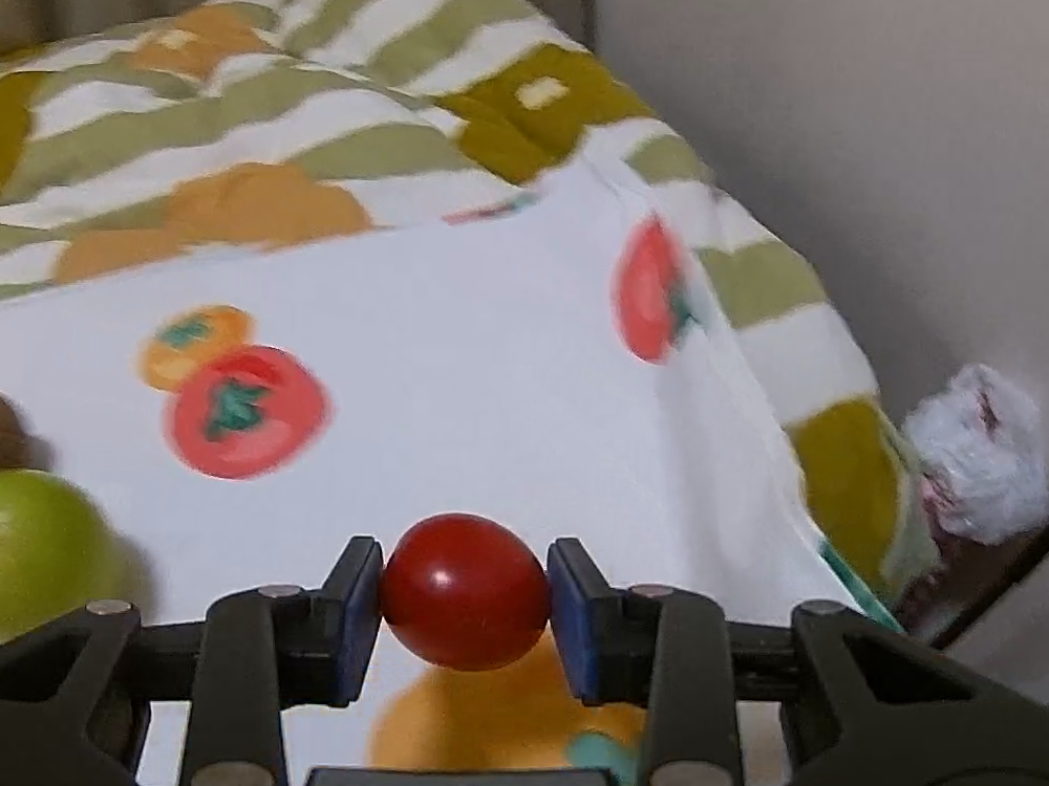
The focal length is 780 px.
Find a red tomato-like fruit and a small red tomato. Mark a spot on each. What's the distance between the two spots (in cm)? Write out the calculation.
Red tomato-like fruit: pixel (250, 405), depth ≈ 27.4 cm
Small red tomato: pixel (466, 598), depth ≈ 12.6 cm
Difference across the image ≈ 8.0 cm
Depth difference = 27.4 − 12.6 = 14.8 cm
Straight-line distance = √(difference across the image² + depth difference²) = √(8.0² + 14.8²) = 16.8 cm
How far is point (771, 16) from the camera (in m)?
0.81
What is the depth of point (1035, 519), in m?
0.53
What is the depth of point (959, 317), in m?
0.64
